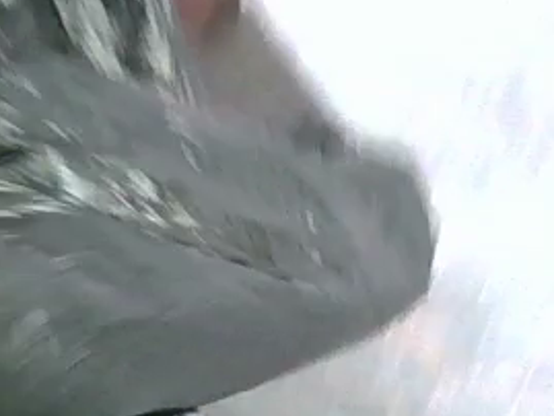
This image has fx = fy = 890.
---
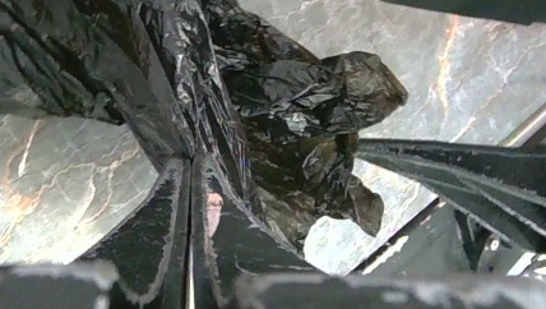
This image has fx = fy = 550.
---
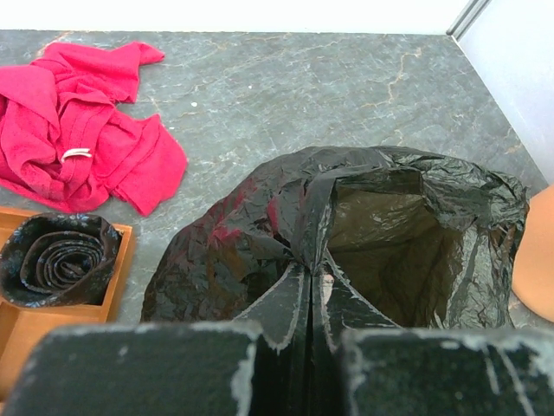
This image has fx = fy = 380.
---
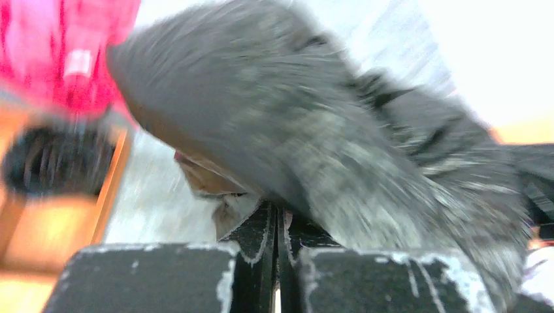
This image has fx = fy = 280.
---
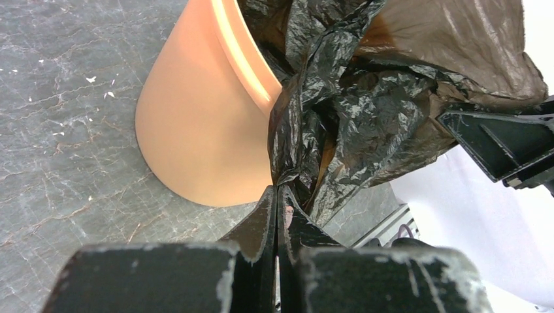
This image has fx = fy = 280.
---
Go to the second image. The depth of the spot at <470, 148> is 19.9 centimetres.
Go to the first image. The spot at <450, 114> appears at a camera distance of 52.8 centimetres.
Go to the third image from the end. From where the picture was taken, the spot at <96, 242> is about 40.5 centimetres away.
